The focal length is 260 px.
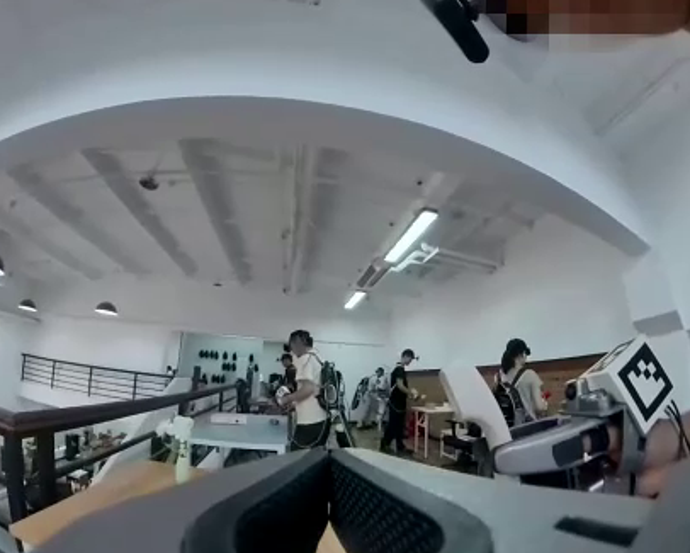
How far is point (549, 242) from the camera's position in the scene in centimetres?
269.8

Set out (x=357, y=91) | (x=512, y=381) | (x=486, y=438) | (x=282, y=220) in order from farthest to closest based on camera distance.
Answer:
1. (x=282, y=220)
2. (x=512, y=381)
3. (x=357, y=91)
4. (x=486, y=438)

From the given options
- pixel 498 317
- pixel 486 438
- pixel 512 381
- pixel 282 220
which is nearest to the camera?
pixel 486 438

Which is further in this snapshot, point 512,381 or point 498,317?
point 498,317

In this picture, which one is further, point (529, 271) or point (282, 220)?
point (282, 220)

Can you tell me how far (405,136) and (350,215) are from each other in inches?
106.04

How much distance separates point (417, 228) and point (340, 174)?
3.557 feet

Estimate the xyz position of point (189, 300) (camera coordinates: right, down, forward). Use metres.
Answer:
(-3.784, 0.477, 5.618)

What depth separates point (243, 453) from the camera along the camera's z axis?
2.83m

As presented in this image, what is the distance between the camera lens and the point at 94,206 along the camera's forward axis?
10.995 feet

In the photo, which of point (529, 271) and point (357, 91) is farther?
point (529, 271)

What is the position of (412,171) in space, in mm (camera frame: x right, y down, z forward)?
(748, -1185, 2836)

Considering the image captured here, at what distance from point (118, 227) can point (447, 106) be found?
5684mm

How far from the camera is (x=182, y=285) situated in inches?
224.64

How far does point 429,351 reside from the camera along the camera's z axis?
478.4 cm

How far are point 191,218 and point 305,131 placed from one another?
4068mm

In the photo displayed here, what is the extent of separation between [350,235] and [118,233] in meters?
4.69

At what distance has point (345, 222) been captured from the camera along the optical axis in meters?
3.86

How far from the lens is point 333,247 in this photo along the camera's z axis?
4.58 m

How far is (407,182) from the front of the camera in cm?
300.6

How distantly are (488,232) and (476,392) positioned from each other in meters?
3.69

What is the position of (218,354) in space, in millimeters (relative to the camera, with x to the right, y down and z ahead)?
(-3089, 1840, 5591)

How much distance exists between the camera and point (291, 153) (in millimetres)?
2687
